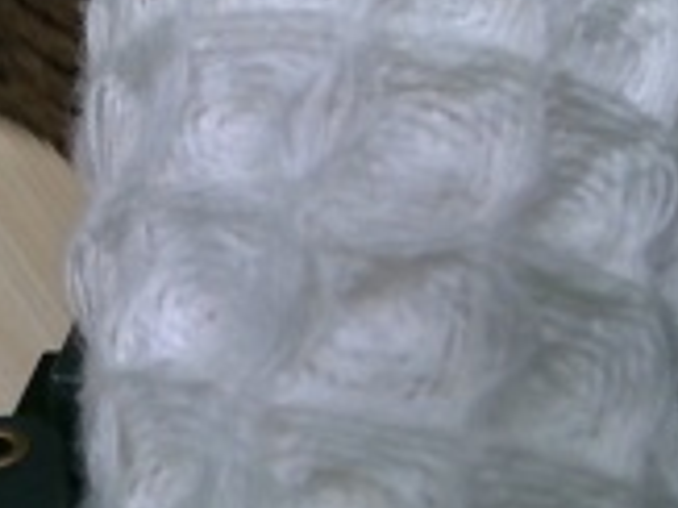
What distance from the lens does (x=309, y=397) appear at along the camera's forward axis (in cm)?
6.2

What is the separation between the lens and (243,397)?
0.207 ft

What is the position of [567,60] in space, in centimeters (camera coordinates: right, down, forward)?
(1.7, -1.4, 6.9)

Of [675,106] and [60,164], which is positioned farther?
[60,164]

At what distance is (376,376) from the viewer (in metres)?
0.062

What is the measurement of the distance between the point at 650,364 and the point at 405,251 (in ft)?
0.065

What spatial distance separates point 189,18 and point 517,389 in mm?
37

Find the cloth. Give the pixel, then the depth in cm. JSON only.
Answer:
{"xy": [409, 214], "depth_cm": 6.5}

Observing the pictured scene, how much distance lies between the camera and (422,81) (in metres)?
0.066

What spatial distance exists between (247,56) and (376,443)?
0.097 ft

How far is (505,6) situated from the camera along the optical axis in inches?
2.67

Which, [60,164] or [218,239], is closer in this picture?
[218,239]

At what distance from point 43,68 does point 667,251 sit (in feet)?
0.409

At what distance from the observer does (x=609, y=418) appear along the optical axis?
66 mm

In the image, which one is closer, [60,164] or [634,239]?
[634,239]

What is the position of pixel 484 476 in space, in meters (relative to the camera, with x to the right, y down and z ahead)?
(0.009, 0.015, 0.062)

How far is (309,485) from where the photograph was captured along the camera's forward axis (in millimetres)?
61

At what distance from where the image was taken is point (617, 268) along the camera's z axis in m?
0.068
